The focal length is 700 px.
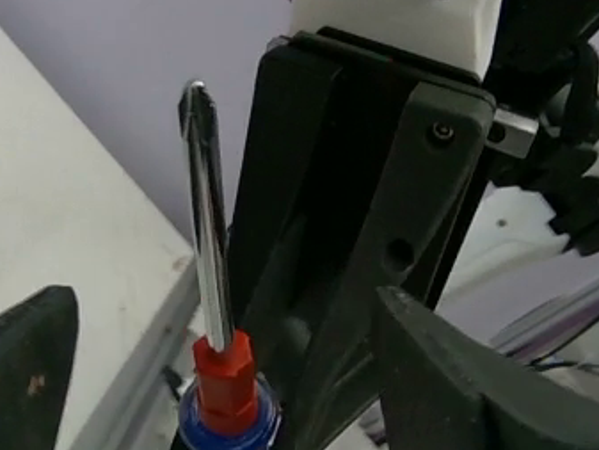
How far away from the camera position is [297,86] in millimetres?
186

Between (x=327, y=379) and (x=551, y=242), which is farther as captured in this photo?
(x=551, y=242)

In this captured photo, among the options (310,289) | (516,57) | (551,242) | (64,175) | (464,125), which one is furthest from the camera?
(64,175)

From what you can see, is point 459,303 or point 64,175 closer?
point 64,175

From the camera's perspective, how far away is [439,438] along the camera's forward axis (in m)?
0.098

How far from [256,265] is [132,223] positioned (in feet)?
1.947

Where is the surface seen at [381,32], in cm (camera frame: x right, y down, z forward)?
(2.2, -5.3, 19.3)

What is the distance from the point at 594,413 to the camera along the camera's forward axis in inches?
3.23

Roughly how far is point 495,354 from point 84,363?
503 mm

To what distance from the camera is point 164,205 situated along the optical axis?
2.832 feet

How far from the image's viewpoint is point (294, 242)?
0.647 feet

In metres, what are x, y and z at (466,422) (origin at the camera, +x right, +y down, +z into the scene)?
(0.020, 0.024, 0.086)

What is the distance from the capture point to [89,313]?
1.966 ft

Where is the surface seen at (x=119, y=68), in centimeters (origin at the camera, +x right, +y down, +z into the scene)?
(-21.4, -18.6, 81.4)

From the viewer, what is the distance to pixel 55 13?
800 millimetres

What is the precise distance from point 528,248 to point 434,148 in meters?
0.383

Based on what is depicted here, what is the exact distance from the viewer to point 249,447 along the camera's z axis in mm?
165

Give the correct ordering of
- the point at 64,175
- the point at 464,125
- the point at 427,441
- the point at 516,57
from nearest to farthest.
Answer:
1. the point at 427,441
2. the point at 464,125
3. the point at 516,57
4. the point at 64,175

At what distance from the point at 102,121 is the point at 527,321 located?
57.7 cm

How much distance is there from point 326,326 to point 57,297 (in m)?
0.077

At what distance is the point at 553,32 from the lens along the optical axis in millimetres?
234

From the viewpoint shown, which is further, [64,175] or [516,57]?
[64,175]

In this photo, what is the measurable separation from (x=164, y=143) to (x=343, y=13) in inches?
26.39
